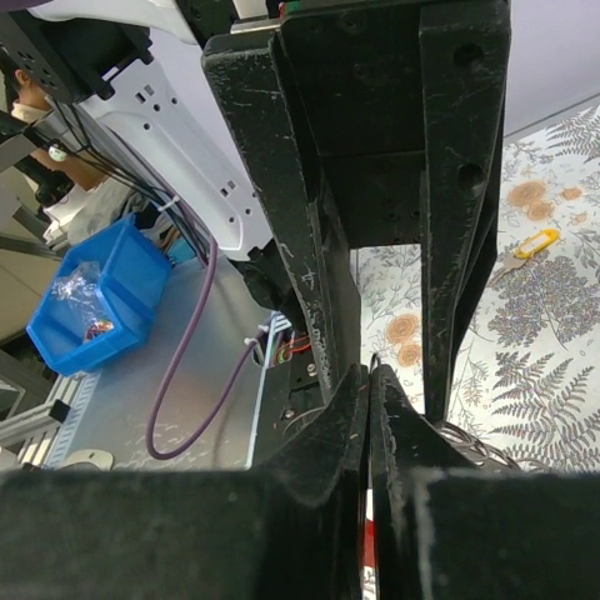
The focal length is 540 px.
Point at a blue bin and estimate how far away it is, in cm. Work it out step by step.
Pixel: (135, 265)
Endpoints: (31, 339), (167, 260)
Span in pixels = √((167 - 31)² + (339 - 260)²) = 157 px
Real span ≈ 24.4 cm
Distance from the camera = focal length · real span / span in pixels = 540 · 24.4 / 157 = 83.9 cm
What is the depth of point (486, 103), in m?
0.14
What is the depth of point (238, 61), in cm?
14.2
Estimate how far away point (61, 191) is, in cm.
135.8
